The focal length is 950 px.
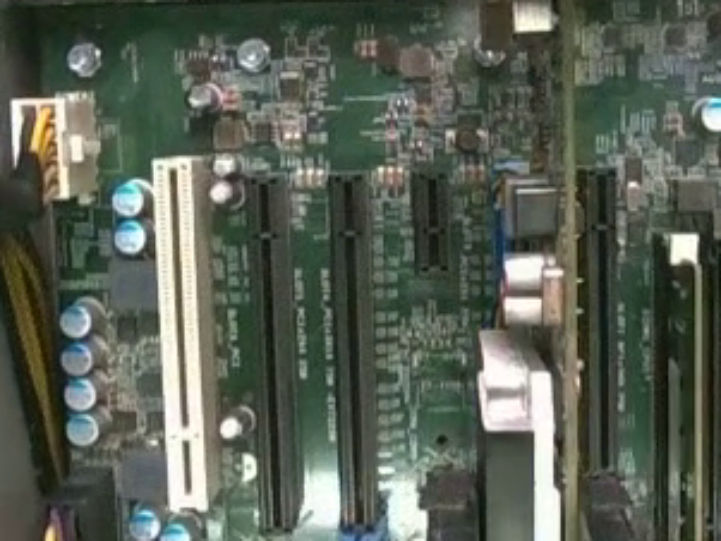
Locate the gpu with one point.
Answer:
(520,424)

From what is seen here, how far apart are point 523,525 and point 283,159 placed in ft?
0.410

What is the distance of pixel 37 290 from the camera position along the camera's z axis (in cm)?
23.4

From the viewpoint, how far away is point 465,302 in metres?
0.240

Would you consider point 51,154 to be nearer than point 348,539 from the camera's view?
Yes

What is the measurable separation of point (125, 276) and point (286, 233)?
4.1 cm

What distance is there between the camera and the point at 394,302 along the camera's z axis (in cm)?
24.2

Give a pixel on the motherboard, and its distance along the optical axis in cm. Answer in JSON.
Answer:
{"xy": [326, 87], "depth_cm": 23.5}

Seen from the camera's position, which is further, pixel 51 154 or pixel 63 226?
pixel 63 226

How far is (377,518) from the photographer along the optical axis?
24.8cm

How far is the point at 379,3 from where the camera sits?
0.231 meters

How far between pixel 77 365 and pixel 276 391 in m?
0.048

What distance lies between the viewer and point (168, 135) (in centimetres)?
24.0

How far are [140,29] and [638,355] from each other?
150 mm

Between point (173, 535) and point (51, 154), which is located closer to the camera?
point (51, 154)

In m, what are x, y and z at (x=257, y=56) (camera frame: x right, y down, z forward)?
(-0.025, -0.053, 0.235)

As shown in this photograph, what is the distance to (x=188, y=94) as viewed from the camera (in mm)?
229

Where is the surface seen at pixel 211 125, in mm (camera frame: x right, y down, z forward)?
(-36, -36, 239)

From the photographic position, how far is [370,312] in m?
0.241
